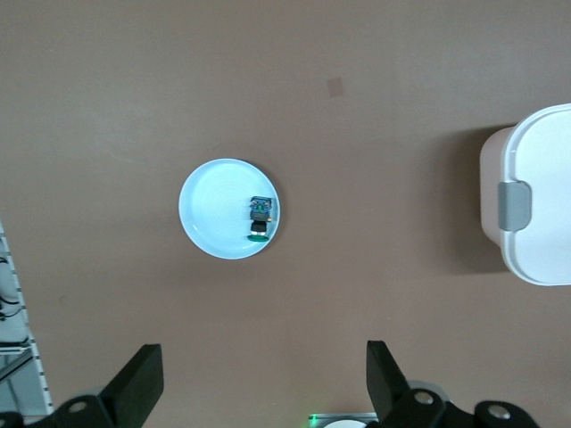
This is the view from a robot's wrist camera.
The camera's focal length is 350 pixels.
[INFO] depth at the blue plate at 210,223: 64.0 cm.
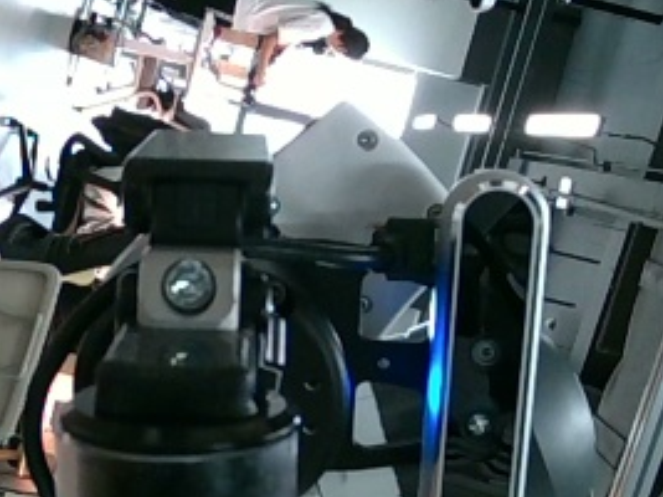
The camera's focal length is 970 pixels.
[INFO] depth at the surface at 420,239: 31.9 cm.
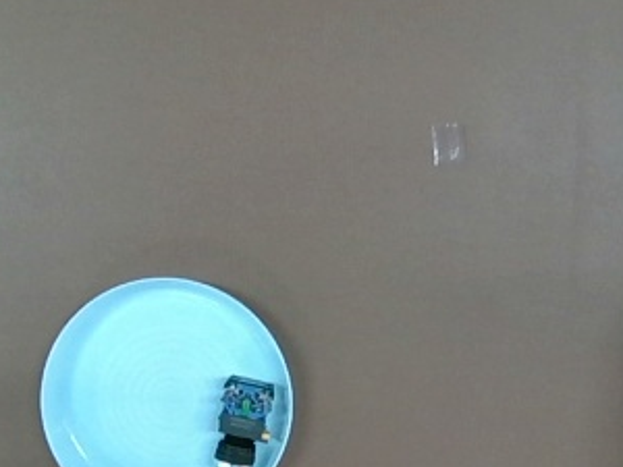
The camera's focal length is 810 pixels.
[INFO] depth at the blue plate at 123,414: 58.7 cm.
